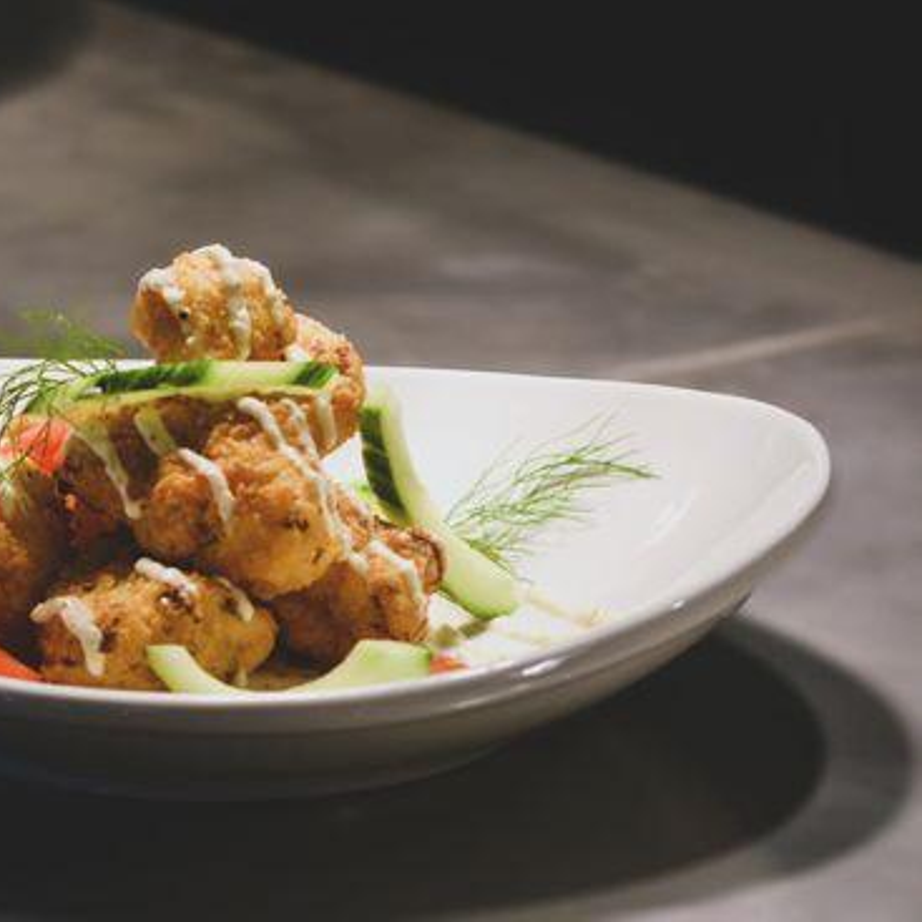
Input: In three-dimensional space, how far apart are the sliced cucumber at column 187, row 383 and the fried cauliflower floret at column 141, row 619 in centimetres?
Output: 5.3 centimeters
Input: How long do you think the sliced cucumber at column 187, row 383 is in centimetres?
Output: 6.2 centimeters
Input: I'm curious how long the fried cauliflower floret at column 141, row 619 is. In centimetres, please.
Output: 4.7 centimeters
